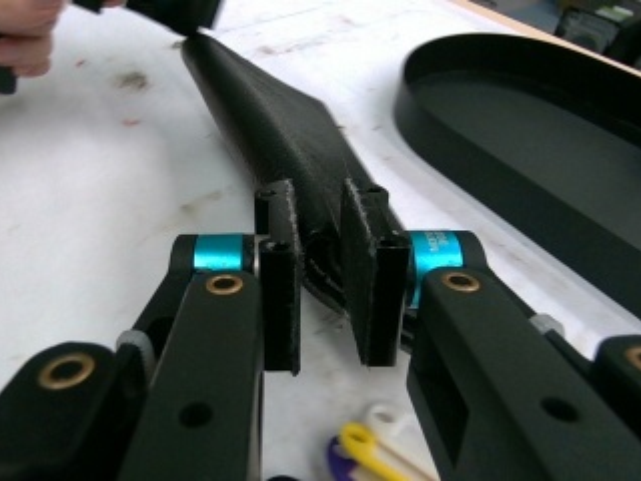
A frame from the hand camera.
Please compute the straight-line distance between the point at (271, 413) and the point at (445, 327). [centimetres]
approximately 11.1 centimetres
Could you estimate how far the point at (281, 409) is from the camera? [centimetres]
approximately 16.1 centimetres
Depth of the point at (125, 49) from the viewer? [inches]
approximately 13.3 inches
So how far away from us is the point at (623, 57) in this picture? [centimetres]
approximately 135.8 centimetres
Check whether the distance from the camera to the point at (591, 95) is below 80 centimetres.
yep
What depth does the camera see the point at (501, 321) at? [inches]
approximately 2.6 inches
